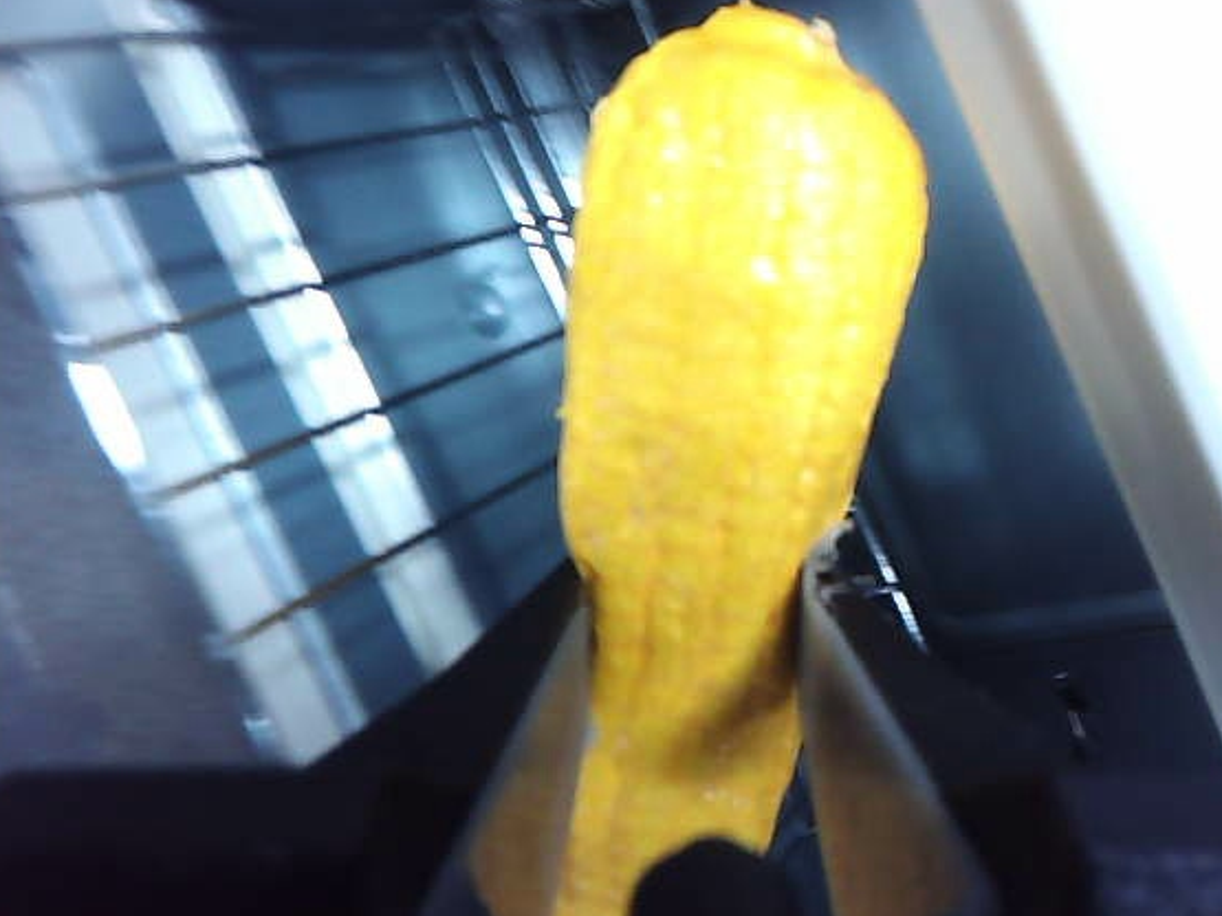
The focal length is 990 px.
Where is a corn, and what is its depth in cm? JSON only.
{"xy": [751, 225], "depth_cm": 11.3}
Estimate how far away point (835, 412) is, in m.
0.124
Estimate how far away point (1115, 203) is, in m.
0.112
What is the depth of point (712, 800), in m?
0.140
